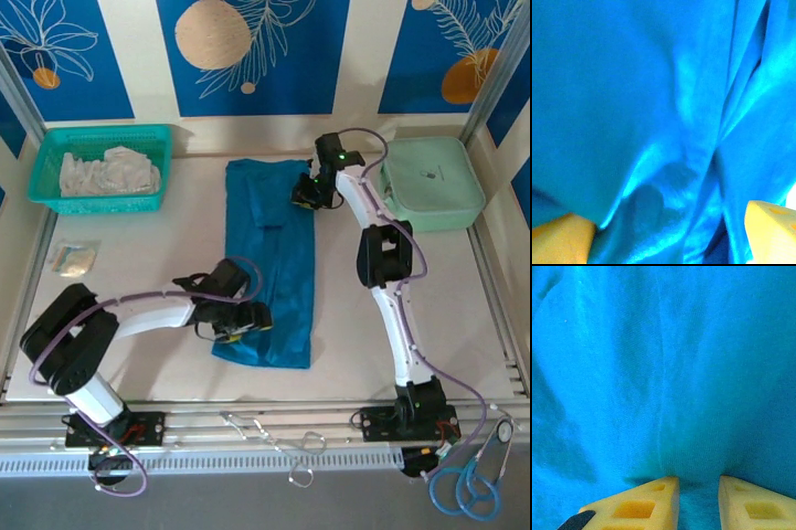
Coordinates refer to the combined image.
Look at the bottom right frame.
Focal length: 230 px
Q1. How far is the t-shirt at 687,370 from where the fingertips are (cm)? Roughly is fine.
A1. 5 centimeters

